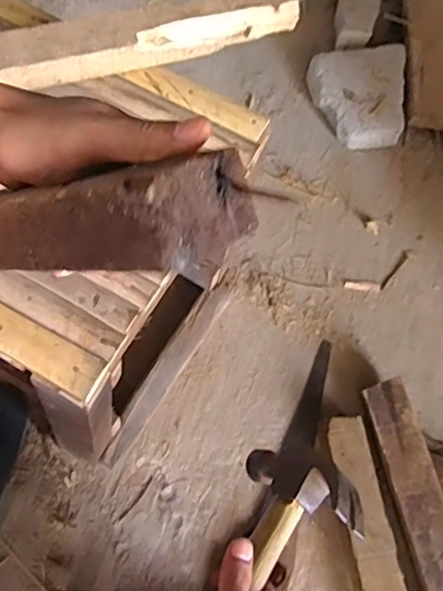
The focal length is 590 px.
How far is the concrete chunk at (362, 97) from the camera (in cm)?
113.5
